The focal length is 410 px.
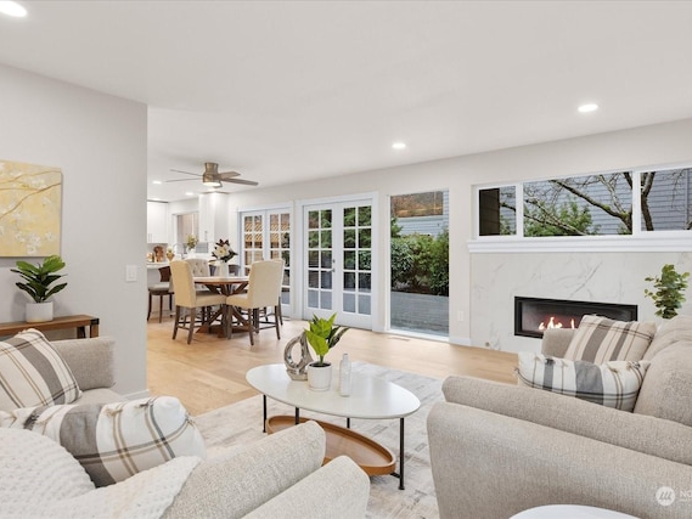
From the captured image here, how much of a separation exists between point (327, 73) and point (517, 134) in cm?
225

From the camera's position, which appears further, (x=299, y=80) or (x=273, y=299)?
(x=273, y=299)

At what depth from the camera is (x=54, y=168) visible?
2.89 metres

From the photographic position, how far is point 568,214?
4335 mm

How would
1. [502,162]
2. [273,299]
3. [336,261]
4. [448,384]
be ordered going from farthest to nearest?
[336,261], [273,299], [502,162], [448,384]

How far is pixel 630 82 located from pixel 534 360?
252cm

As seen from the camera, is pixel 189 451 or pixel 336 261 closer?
pixel 189 451

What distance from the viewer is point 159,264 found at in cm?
728

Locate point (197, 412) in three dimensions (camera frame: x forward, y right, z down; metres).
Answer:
(2.94, -1.05, 1.09)

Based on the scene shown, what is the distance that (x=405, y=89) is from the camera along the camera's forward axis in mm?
2959

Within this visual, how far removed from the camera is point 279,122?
3.76m

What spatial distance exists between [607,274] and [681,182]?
104 cm

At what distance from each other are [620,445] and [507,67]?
236 centimetres

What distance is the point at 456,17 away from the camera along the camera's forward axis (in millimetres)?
2057

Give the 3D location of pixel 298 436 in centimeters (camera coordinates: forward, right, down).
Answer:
(95, -11, 41)

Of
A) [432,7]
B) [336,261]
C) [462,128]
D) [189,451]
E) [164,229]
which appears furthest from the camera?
[164,229]

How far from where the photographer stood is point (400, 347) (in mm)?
4942

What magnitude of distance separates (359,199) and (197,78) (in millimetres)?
3514

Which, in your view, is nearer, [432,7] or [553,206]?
[432,7]

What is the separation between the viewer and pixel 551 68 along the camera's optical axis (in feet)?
8.54

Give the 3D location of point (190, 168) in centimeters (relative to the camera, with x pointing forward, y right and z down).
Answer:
(574, -215, -126)

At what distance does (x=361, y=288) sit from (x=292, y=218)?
184cm

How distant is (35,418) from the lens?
0.97 meters
